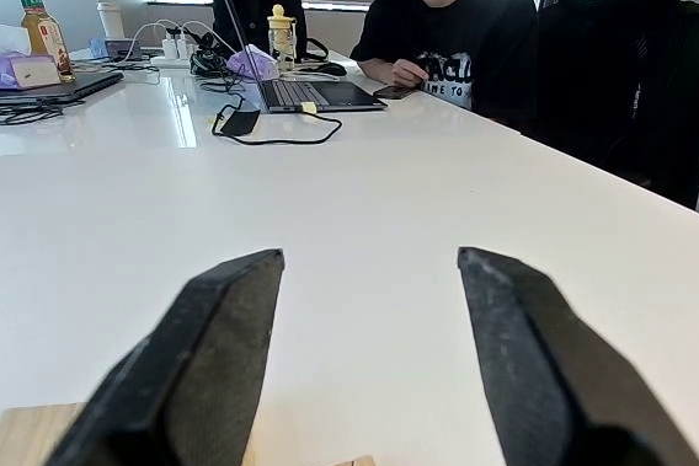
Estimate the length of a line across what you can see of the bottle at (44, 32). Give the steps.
True size ≈ 5.7 cm
Endpoints: (29, 38), (58, 27)
Apparent size = √((58 - 29)² + (38 - 27)²) = 31 px
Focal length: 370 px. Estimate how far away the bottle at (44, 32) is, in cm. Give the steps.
Distance from the camera = focal length × true size / apparent size = 370 × 5.7 / 31 = 68.0 cm
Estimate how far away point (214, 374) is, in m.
0.063
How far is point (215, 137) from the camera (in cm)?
49.5
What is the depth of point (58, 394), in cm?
16.3
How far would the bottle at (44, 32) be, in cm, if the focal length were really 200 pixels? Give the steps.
Distance from the camera = focal length × true size / apparent size = 200 × 5.7 / 31 = 36.8 cm
